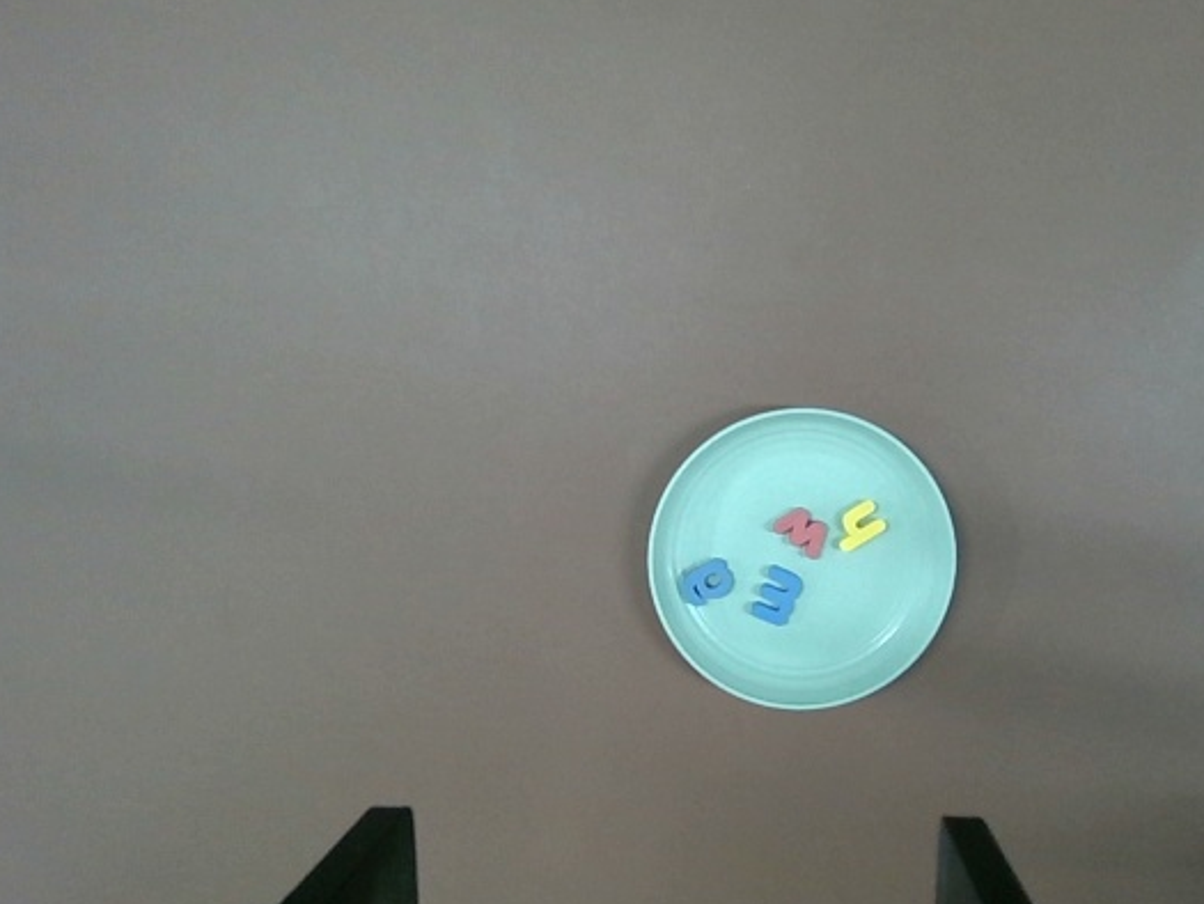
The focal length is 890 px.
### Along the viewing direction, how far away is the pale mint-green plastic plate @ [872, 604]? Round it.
0.60 m

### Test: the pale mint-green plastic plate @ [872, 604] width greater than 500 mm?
Nope

